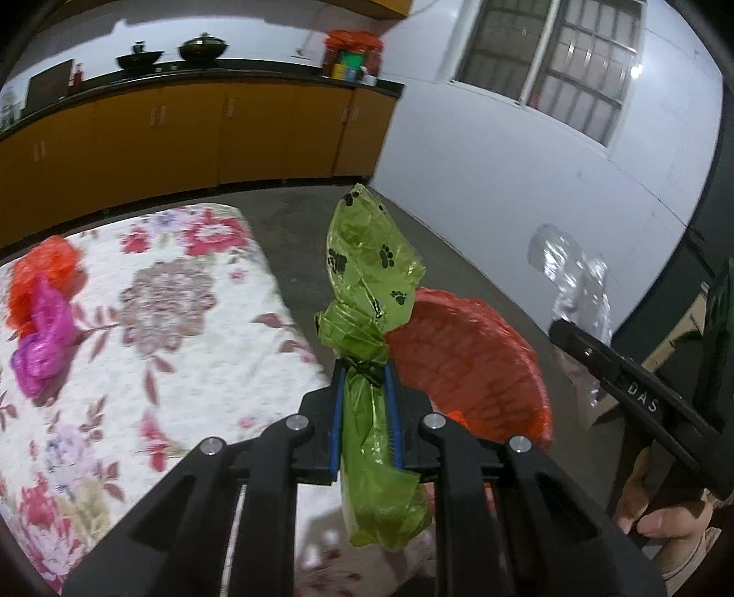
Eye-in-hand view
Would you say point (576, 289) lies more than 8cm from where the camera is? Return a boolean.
True

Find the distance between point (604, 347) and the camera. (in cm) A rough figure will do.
12cm.

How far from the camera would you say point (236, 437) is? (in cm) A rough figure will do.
19cm.

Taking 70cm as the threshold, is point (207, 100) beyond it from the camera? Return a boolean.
True

